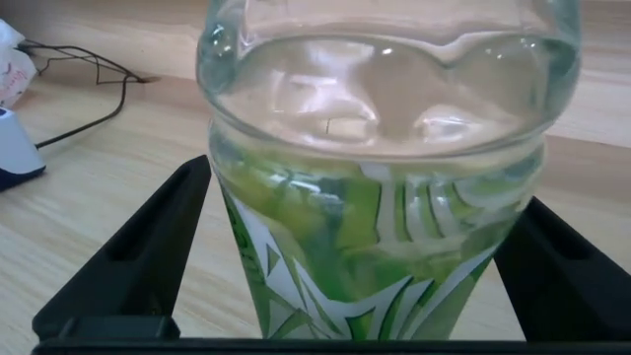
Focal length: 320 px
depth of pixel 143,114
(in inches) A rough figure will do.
19 in

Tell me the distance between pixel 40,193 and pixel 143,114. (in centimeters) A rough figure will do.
20 cm

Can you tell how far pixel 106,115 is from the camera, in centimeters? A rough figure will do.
48 cm

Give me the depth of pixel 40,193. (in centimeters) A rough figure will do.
32 cm

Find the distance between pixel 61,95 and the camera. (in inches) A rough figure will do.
22 in

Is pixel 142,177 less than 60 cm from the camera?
yes

